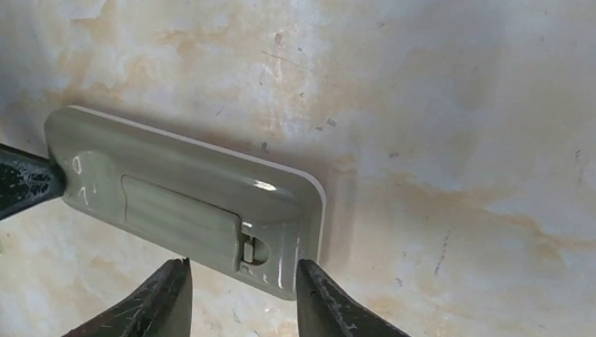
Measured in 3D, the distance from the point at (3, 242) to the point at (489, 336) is 0.29 m.
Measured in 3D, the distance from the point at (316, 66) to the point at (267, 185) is 0.04 m.
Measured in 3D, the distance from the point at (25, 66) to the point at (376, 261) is 0.18 m.
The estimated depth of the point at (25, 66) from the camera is 0.22 m.
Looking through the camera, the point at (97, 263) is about 0.25 m away.
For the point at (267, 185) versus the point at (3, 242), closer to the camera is the point at (267, 185).
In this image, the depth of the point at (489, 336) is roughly 0.16 m.
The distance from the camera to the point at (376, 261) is 0.17 m.
